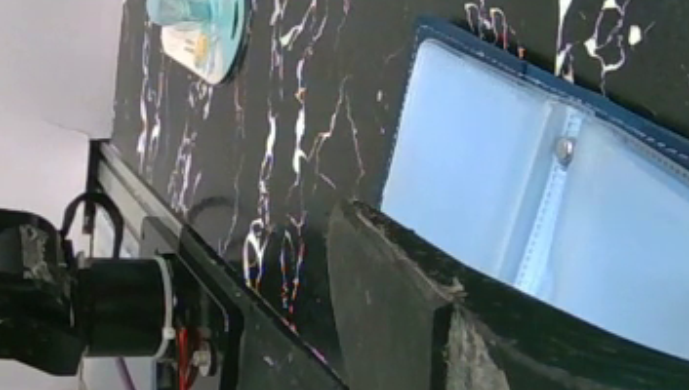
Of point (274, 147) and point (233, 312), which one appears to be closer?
point (274, 147)

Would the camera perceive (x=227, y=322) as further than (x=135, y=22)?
No

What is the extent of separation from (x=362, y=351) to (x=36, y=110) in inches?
27.24

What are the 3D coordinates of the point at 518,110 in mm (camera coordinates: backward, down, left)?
(-243, -23, -45)

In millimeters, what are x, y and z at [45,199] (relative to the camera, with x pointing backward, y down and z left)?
(-778, 7, 285)

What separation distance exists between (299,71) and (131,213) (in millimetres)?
336

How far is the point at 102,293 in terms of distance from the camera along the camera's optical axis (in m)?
0.50

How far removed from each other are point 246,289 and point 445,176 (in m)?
0.21

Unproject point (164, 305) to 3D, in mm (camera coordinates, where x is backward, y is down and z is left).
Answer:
(-515, 68, 110)

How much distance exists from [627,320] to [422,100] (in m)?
0.10

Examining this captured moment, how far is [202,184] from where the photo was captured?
513 millimetres

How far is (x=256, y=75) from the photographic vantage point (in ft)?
1.44

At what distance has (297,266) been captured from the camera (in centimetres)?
38.8

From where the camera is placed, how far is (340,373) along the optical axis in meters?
0.35

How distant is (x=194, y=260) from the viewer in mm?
528

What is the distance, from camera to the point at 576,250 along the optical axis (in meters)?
0.22

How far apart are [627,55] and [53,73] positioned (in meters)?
0.63

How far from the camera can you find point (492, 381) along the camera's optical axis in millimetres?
87

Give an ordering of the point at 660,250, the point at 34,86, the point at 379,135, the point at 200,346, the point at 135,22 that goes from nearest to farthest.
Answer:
the point at 660,250
the point at 379,135
the point at 200,346
the point at 135,22
the point at 34,86

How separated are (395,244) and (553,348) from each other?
0.04 meters

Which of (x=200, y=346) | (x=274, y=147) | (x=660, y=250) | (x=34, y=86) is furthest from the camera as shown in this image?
(x=34, y=86)

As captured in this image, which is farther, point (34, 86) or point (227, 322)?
point (34, 86)

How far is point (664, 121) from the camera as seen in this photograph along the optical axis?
21.3cm
